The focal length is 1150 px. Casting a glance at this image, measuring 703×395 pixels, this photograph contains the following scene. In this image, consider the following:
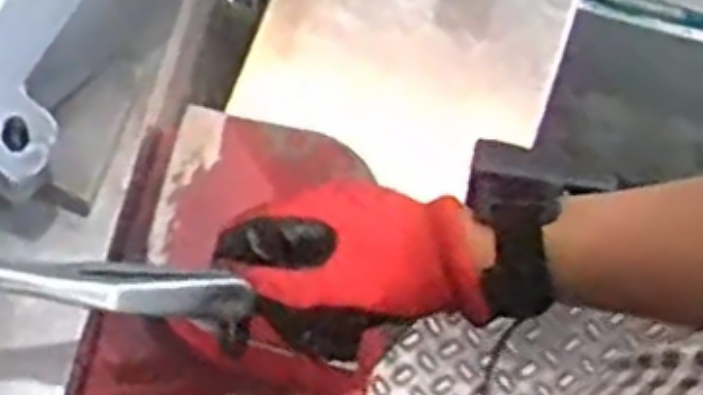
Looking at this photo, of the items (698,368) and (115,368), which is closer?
(698,368)

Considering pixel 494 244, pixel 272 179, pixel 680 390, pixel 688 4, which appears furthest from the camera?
pixel 688 4

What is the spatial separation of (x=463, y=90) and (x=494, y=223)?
1.501 ft

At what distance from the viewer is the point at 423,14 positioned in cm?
93.4

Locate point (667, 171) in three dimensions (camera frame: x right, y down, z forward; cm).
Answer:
(42.7, -3.5, 162.5)

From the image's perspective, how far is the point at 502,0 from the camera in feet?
3.150

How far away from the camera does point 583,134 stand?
5.225 feet

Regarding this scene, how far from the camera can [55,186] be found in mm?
581

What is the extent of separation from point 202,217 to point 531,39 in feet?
1.541

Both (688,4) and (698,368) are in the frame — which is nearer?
(698,368)

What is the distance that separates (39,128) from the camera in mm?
520

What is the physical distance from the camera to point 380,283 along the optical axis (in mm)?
500

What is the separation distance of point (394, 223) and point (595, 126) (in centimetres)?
110.8

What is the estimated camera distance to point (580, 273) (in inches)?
20.05

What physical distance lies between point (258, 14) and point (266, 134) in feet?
1.204

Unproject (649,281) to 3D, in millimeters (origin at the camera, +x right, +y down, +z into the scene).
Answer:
(125, 36, 502)

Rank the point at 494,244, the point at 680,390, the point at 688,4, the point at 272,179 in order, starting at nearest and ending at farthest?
the point at 680,390, the point at 494,244, the point at 272,179, the point at 688,4

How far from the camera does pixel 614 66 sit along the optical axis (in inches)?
47.50

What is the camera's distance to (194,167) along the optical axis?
600 millimetres

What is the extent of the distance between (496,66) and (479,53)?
0.022 meters

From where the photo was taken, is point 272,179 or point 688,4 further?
point 688,4

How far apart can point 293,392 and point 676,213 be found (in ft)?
0.796

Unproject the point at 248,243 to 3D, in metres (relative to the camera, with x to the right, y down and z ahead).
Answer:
(-0.047, 0.021, 0.521)
